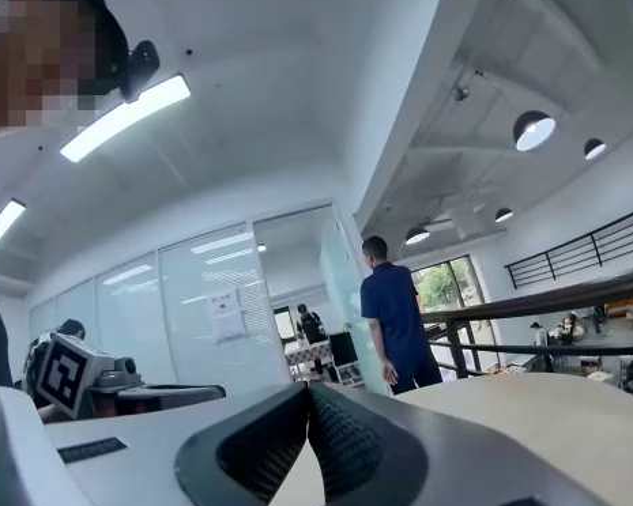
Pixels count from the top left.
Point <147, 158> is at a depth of 2.06 meters.
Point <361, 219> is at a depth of 2.31 meters.
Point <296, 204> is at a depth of 2.14 meters.
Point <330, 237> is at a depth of 2.43 meters.
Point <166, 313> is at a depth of 1.72 meters.
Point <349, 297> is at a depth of 2.32 meters.
